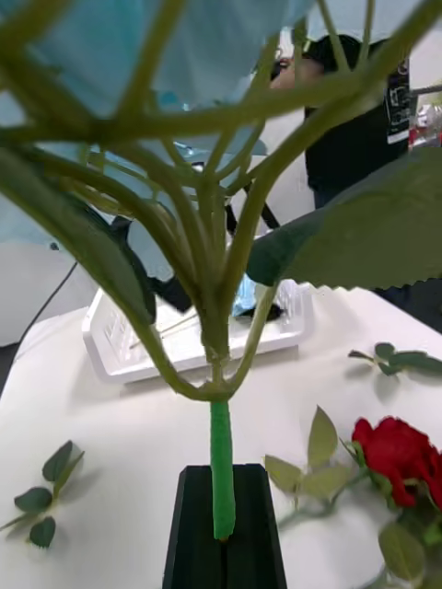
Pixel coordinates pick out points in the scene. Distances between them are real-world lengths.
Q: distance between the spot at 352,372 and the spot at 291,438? 14.8cm.
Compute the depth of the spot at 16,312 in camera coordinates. 206.0cm.
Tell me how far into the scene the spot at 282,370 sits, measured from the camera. 56.6cm.
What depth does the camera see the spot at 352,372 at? 53.2cm.
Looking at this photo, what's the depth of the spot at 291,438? 45.3cm.
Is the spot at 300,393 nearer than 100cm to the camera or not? Yes.
